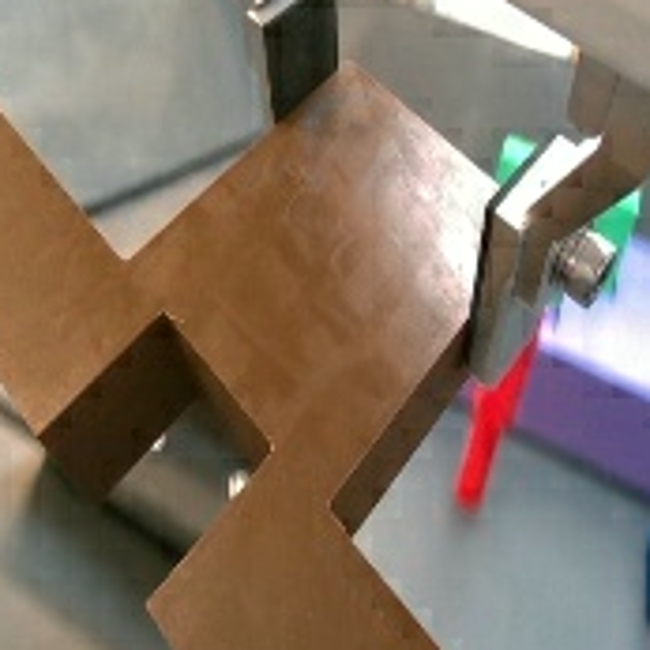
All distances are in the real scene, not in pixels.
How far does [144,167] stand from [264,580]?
48.6cm

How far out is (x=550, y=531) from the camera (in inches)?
12.67

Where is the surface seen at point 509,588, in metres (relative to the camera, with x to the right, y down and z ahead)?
(0.094, 0.101, 0.288)

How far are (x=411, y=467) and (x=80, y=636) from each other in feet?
0.608

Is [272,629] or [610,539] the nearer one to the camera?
[272,629]

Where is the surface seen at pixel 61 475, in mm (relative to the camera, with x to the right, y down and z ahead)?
(-129, 56, 294)

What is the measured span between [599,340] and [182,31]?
1.617 feet

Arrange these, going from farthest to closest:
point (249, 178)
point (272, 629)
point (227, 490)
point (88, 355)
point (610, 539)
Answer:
1. point (610, 539)
2. point (227, 490)
3. point (249, 178)
4. point (88, 355)
5. point (272, 629)

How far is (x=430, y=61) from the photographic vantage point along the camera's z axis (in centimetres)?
65.4

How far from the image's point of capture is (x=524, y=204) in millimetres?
110

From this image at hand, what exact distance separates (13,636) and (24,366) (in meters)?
0.144

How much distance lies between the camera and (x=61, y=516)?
0.277 m

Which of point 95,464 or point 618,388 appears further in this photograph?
point 618,388

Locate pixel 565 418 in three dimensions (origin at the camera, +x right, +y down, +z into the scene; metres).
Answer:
(0.152, 0.044, 0.360)

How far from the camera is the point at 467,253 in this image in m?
0.137

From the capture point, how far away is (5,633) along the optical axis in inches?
9.12

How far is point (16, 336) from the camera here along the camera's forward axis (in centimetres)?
13.3

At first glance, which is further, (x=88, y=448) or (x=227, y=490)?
(x=227, y=490)

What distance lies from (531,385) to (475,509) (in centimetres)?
7.9

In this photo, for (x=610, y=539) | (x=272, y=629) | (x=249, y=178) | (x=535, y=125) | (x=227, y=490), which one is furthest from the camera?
(x=535, y=125)

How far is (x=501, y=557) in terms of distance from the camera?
0.301 metres

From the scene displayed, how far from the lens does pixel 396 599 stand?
0.345 feet
